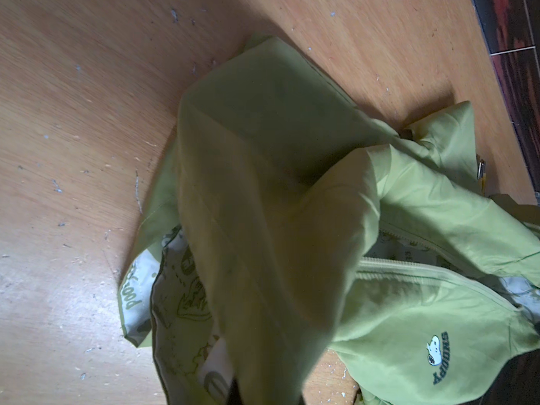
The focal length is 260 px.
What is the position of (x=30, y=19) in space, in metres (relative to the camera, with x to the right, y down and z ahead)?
(-0.138, -0.098, 0.145)

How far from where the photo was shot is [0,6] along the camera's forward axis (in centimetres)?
13.9

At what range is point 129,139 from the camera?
0.18 m

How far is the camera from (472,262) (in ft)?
1.12

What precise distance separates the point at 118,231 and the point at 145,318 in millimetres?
70

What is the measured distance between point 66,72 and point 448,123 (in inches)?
15.34

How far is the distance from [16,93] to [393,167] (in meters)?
0.30

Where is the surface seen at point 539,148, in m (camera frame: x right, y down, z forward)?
(0.599, -0.114, 0.597)

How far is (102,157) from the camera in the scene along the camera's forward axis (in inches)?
6.88

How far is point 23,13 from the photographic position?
0.14 m

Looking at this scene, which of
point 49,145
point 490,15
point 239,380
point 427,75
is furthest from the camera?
point 490,15

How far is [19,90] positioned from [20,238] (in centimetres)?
8.4

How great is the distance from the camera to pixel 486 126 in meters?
0.47

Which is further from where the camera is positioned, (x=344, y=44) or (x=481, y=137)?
(x=481, y=137)

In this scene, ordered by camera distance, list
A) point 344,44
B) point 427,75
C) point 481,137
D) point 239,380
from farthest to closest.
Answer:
point 481,137
point 427,75
point 344,44
point 239,380

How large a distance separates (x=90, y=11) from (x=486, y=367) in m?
0.51

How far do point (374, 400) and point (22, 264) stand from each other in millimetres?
431

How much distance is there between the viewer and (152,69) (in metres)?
0.18

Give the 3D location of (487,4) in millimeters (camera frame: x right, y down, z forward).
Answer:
(325, -280, 403)

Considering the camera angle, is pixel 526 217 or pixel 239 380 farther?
pixel 526 217

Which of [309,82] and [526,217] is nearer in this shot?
[309,82]

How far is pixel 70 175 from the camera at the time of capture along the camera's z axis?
0.548 ft

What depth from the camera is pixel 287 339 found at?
0.08 m
